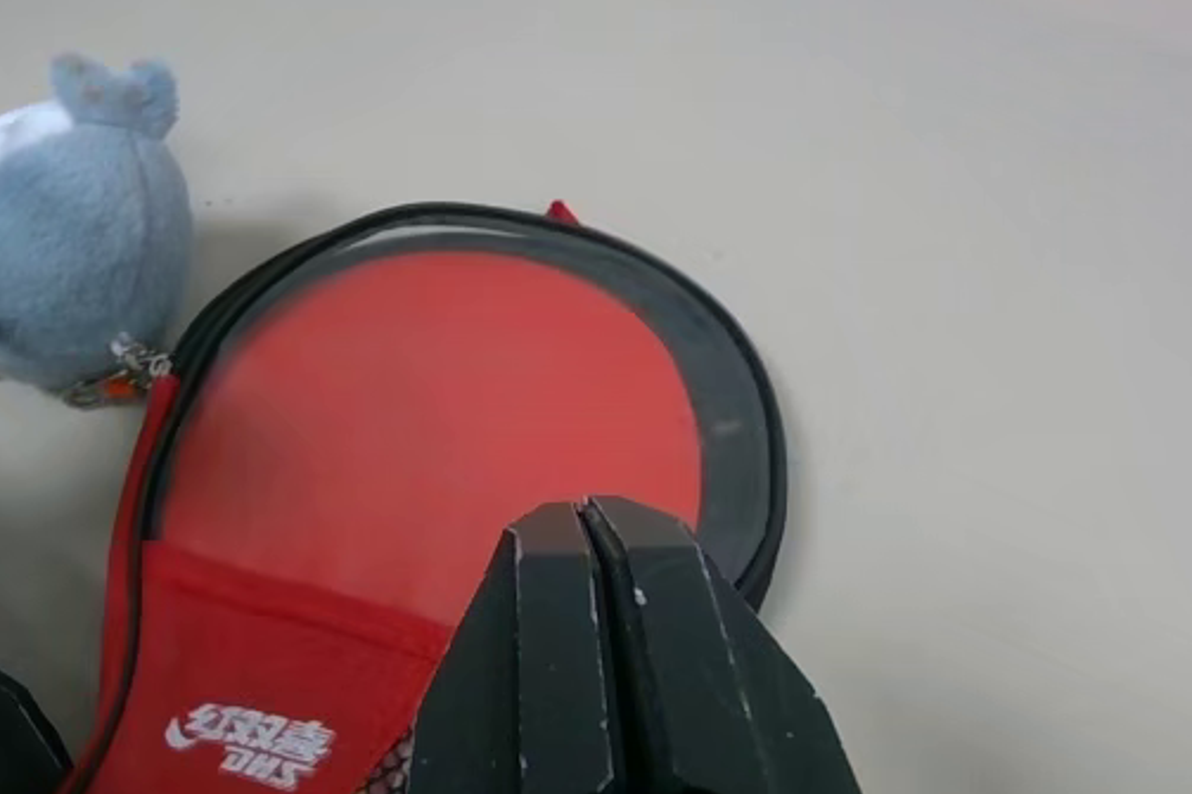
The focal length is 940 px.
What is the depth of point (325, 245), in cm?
29.3
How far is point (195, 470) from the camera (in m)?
0.25
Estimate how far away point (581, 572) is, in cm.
7.6
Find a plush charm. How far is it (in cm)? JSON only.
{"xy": [53, 226], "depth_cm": 23.7}
